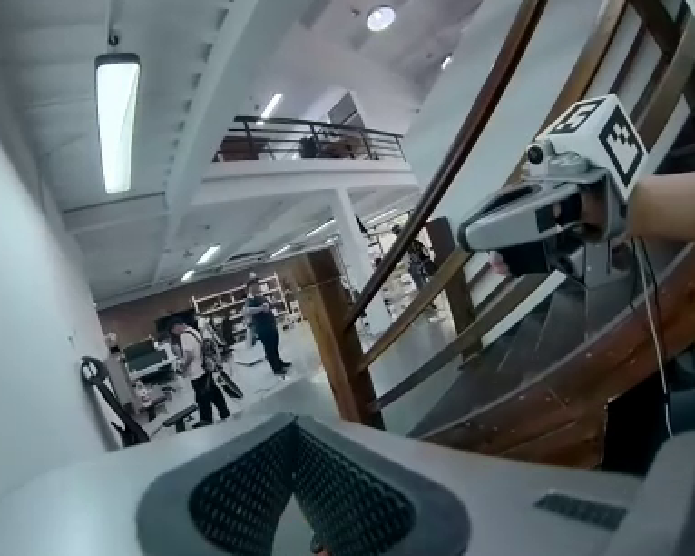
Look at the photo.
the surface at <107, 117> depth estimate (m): 0.9
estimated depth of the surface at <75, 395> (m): 0.9
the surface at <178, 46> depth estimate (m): 1.0
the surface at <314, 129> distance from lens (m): 4.5
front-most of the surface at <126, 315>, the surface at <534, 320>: surface at <534, 320>
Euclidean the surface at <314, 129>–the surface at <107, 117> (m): 4.1
